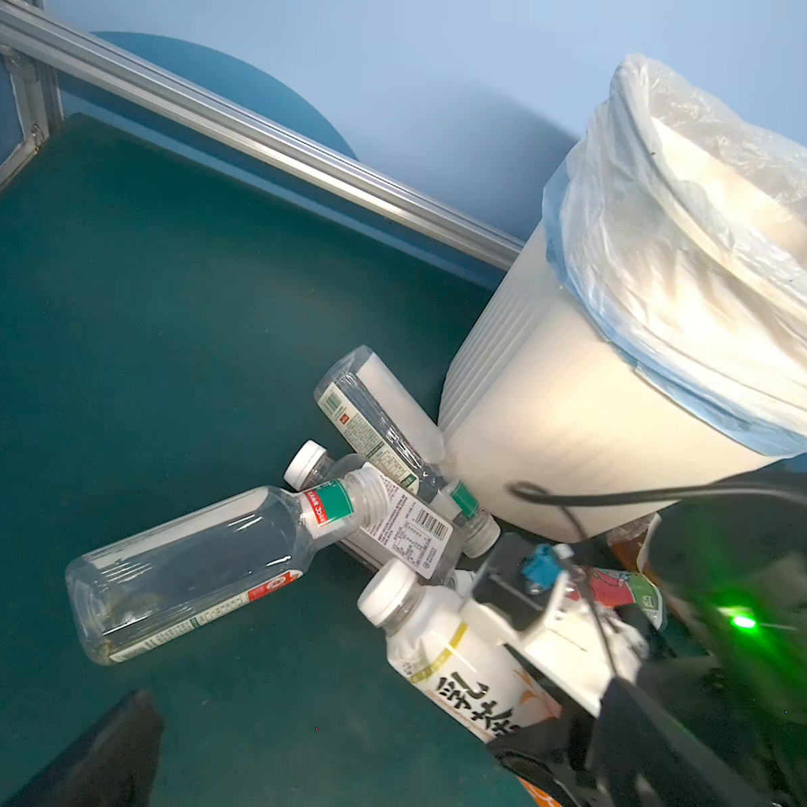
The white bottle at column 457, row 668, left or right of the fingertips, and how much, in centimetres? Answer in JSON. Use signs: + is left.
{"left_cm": -5.0}
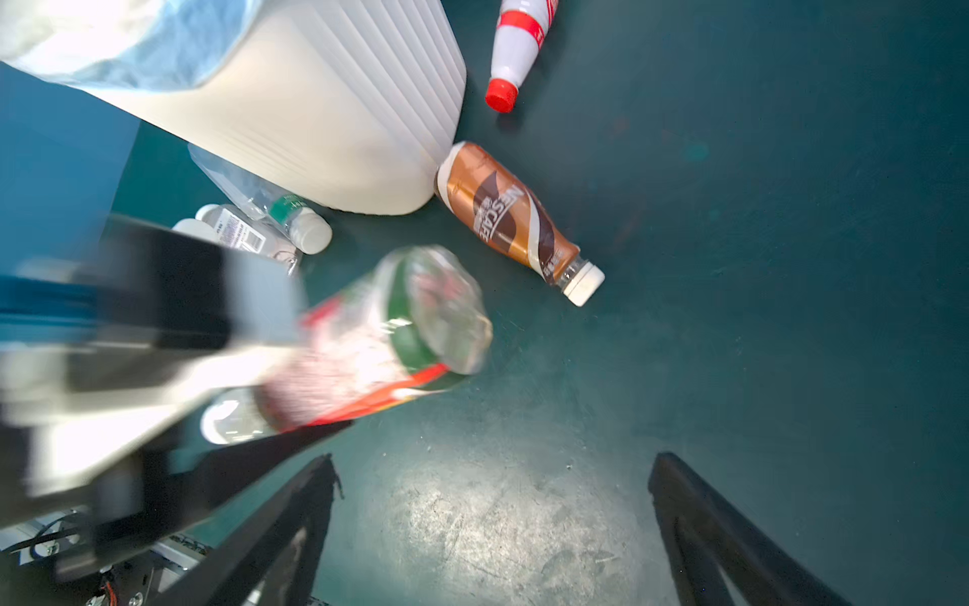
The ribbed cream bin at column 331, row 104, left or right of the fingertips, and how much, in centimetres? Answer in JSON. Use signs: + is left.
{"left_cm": 9.8}
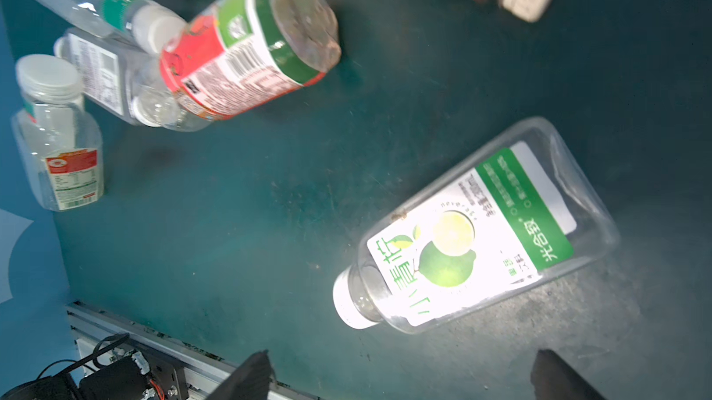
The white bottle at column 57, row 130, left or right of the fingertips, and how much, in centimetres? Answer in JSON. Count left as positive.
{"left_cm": 35.3}
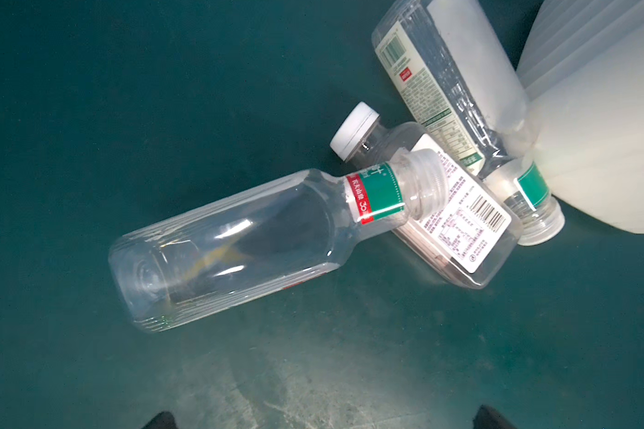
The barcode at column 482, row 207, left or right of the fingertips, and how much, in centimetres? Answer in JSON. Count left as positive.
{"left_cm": -12.5}
